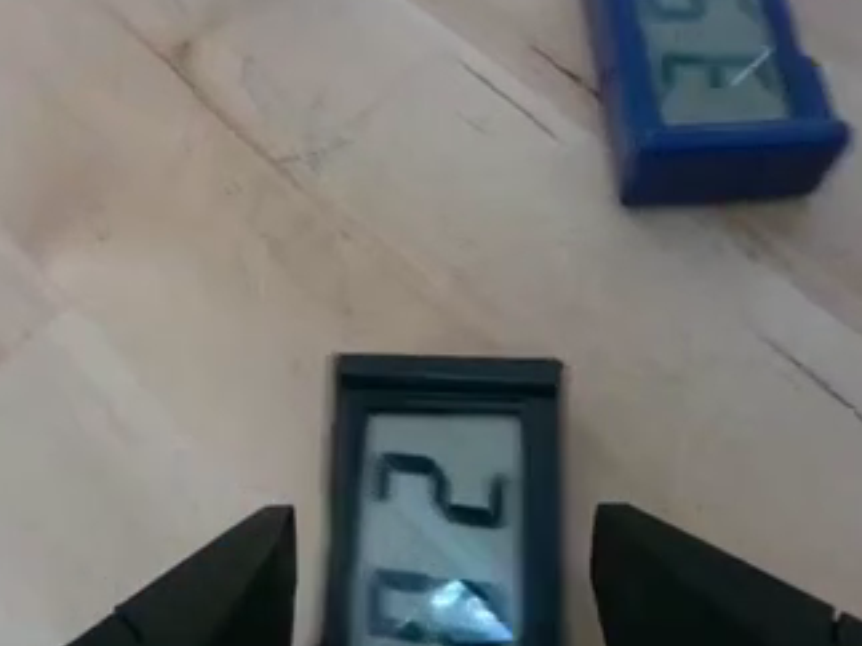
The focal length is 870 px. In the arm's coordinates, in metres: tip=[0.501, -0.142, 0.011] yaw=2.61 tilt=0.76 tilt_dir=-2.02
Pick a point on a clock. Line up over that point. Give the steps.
Clock: pixel (439, 583)
Spot straight below the gripper: (451, 548)
Gap right in the image: about -0.002 m
Gap up in the image: about -0.005 m
Image right, in the arm's axes = (cos(yaw), sin(yaw)) = (cos(2.61), sin(2.61)) = (-0.862, 0.507)
Image up, in the arm's axes = (-sin(yaw), cos(yaw)) = (-0.507, -0.862)
Move = gap right * image right + gap up * image up = -0.002 * (-0.862, 0.507) + (-0.005) * (-0.507, -0.862) = (0.004, 0.003) m
Goal = tip + move = (0.501, -0.142) + (0.004, 0.003) = (0.505, -0.139) m
Length of the move = sqrt(0.004^2 + 0.003^2) = 0.005 m
Lined up to begin with (within 0.02 m)? 0.005 < 0.02, so yes
